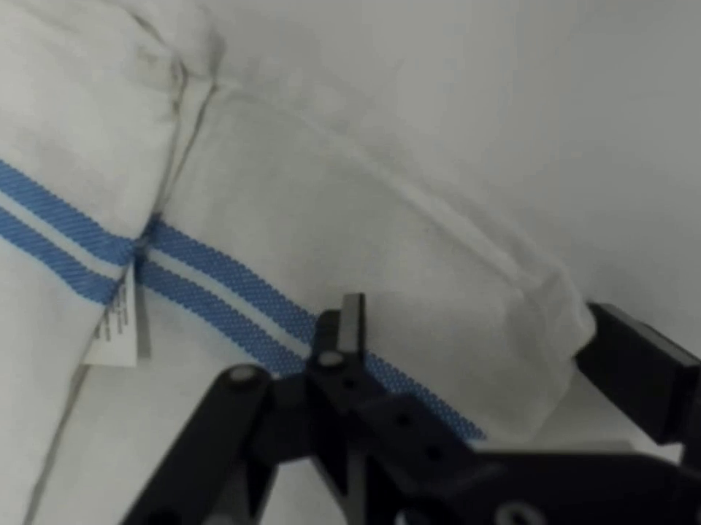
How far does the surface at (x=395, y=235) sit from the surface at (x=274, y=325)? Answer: about 4.9 centimeters
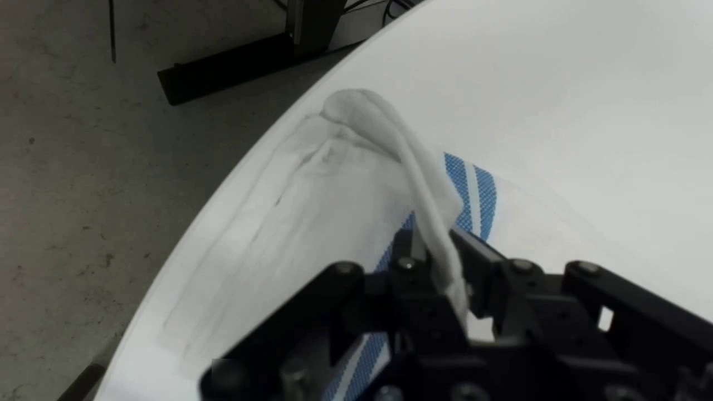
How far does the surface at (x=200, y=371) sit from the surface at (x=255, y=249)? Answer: about 7.0 centimeters
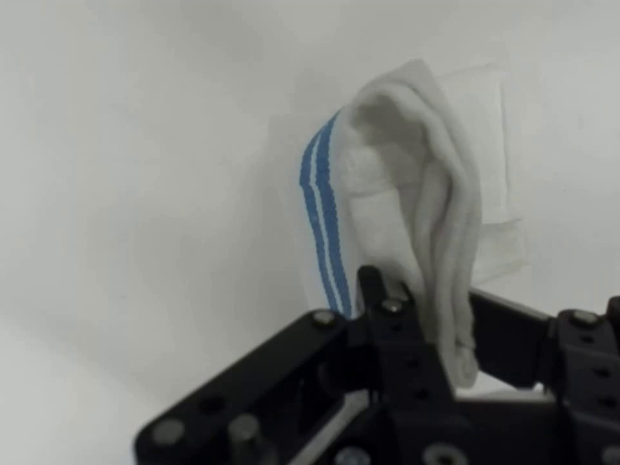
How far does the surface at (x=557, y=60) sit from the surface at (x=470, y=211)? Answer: about 25.4 centimeters
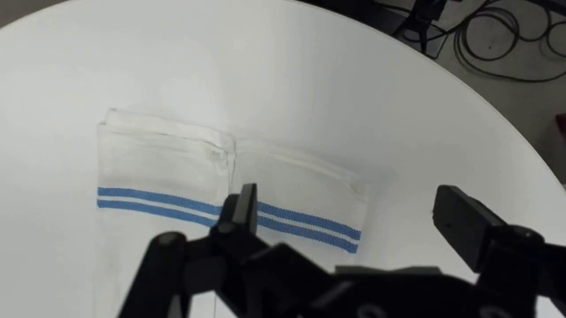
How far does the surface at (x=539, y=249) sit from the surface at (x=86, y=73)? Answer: about 37.1 centimeters
